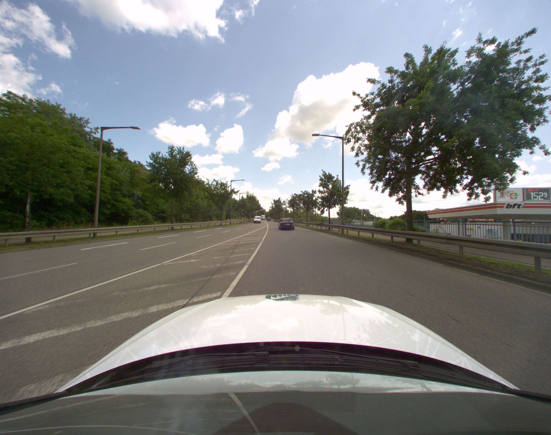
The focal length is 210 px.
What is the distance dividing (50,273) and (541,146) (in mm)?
18299

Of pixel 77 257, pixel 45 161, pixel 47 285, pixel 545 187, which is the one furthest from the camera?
pixel 545 187

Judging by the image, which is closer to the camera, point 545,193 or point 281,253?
point 281,253

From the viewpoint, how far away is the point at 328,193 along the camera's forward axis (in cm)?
2238

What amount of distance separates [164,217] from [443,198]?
115ft

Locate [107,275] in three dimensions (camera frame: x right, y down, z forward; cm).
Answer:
(-474, 163, 569)

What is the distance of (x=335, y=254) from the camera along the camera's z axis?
8650mm

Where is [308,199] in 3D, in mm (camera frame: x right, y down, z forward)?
(5070, -2809, 36121)

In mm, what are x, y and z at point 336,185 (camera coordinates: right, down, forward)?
(6028, -3175, 21704)

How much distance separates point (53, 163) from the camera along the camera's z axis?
1275cm

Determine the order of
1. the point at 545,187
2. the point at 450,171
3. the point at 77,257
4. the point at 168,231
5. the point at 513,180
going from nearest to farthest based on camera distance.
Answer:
the point at 513,180
the point at 77,257
the point at 450,171
the point at 545,187
the point at 168,231

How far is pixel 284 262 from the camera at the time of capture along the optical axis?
7.19 metres

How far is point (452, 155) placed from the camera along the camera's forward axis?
8.92 metres

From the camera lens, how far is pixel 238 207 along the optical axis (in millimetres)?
46915

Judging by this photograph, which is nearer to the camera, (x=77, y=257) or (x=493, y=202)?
(x=77, y=257)

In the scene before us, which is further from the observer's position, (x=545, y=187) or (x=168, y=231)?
(x=168, y=231)

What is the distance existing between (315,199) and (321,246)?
80.1 ft

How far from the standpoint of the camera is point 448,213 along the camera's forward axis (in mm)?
20407

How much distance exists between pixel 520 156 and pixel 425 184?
354cm

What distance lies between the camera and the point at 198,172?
82.1 ft

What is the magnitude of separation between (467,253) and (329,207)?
15.4m

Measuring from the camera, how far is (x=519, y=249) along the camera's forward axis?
5.04 metres

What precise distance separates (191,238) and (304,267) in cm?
1271
